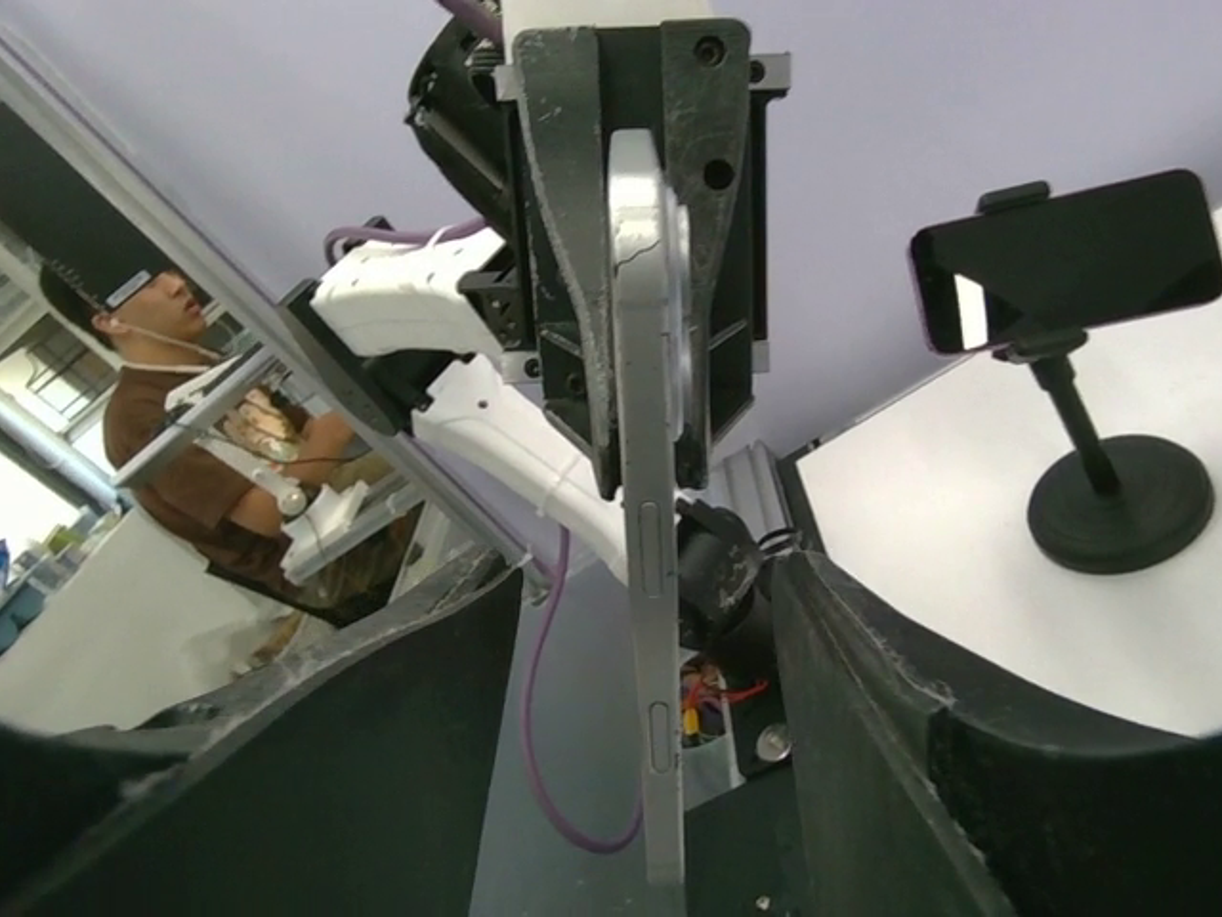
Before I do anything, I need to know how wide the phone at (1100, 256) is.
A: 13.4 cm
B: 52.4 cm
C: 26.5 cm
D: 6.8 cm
D
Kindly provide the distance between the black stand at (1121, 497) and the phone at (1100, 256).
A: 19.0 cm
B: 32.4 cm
A
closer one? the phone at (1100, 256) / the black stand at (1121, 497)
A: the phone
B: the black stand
A
